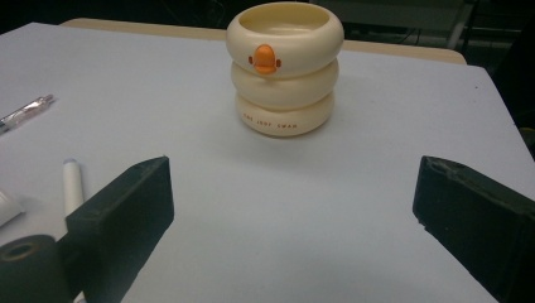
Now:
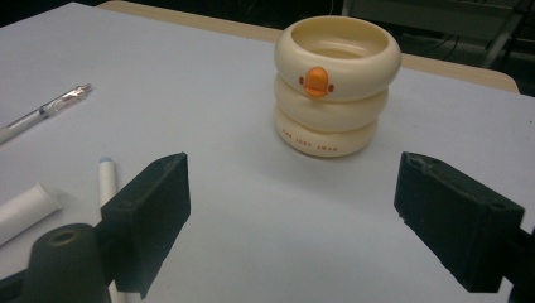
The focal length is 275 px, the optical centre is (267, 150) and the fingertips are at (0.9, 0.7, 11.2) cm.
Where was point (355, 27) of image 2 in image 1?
[299, 11]
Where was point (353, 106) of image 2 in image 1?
[305, 80]
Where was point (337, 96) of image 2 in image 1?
[286, 71]
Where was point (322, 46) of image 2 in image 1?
[273, 32]
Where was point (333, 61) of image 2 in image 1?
[278, 37]
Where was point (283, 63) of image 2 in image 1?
[234, 48]
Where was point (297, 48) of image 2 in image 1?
[244, 31]
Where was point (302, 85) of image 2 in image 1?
[252, 64]
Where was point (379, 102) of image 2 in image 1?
[330, 75]
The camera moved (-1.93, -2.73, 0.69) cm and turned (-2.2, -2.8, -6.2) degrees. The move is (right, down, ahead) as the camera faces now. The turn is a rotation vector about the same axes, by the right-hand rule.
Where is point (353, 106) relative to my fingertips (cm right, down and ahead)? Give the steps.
In image 1: (305, 80)
Lens distortion: small
Corrected for the turn = (305, 80) rotated by (2.2, 2.8, 6.2) degrees = (327, 73)
Parallax in y = 73 - 106 = -33 px
Pixels from centre = 73 - 150 = -77 px
Depth = (focal length · move down - pixels from centre · move ahead) / parallax = (275 · (-2.73) - (-77) · 0.69) / (-33) = (-750.75 - (-53.13)) / (-33) = -697.62 / (-33) = 21.1 cm
Right of the camera = (x - centre x) · depth / focal length = (353 - 267) · 21.1 / 275 = 6.6 cm
Down from the camera = (y - centre y) · depth / focal length = (106 - 150) · 21.1 / 275 = -3.4 cm
Offset = (right, down, depth) - fingertips = (6.6, -3.4, 21.1) - (0.9, 0.7, 11.2) = (5.7, -4.1, 9.9) cm
Between the fingers? no
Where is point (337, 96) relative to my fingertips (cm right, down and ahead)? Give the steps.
In image 1: (286, 71)
Lens distortion: small
Corrected for the turn = (286, 71) rotated by (2.2, 2.8, 6.2) degrees = (309, 62)
Parallax in y = 62 - 96 = -34 px
Pixels from centre = 62 - 150 = -88 px
Depth = (focal length · move down - pixels from centre · move ahead) / parallax = (275 · (-2.73) - (-88) · 0.69) / (-34) = (-750.75 - (-60.72)) / (-34) = -690.03 / (-34) = 20.3 cm
Right of the camera = (x - centre x) · depth / focal length = (337 - 267) · 20.3 / 275 = 5.2 cm
Down from the camera = (y - centre y) · depth / focal length = (96 - 150) · 20.3 / 275 = -4.0 cm
Offset = (right, down, depth) - fingertips = (5.2, -4.0, 20.3) - (0.9, 0.7, 11.2) = (4.3, -4.7, 9.1) cm
Between the fingers? no
